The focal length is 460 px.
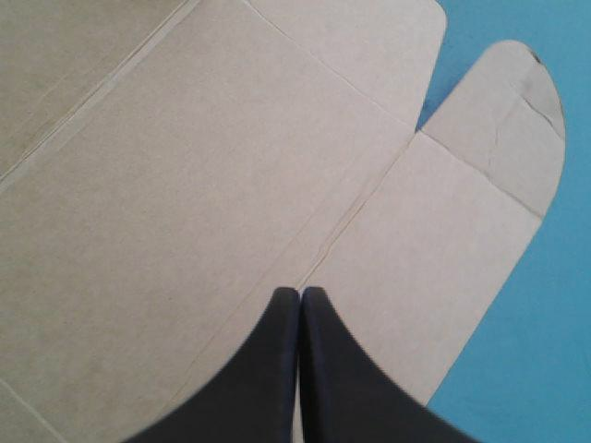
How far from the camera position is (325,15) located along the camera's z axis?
34.8 centimetres

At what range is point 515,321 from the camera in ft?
0.94

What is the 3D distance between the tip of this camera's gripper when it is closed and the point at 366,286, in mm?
169

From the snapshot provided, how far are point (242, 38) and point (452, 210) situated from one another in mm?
192

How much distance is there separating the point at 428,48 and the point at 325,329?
0.31 meters

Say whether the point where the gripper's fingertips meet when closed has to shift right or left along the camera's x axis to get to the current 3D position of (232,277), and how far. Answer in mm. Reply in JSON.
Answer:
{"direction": "left", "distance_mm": 39}

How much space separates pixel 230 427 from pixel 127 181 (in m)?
0.25

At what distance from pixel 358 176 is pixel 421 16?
5.80 inches

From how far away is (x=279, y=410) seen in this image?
6.7 centimetres

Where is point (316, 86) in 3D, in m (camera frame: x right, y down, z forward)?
(0.016, -0.082, 0.327)

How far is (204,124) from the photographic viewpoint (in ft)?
1.01

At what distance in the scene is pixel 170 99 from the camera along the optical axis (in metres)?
0.31

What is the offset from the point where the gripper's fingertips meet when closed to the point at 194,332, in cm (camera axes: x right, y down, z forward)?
(-5.9, 4.5, 14.2)

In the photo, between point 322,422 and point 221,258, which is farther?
point 221,258

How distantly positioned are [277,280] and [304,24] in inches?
7.59

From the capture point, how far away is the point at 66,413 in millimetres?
245

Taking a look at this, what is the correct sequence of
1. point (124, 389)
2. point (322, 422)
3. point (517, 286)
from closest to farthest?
point (322, 422), point (124, 389), point (517, 286)

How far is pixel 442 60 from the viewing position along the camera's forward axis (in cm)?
34.6

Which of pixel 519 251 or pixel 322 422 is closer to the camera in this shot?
pixel 322 422

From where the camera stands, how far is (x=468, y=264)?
0.30m

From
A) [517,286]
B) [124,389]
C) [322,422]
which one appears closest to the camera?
[322,422]

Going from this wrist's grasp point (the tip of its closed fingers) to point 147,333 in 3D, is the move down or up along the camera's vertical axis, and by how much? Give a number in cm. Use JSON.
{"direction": "down", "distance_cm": 4.4}

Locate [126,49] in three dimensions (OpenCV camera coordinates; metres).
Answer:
(-0.117, -0.105, 0.321)

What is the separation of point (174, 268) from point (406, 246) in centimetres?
14.7

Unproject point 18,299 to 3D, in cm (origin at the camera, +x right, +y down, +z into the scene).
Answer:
(-15.6, 5.6, 26.1)

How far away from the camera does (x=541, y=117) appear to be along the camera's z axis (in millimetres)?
339
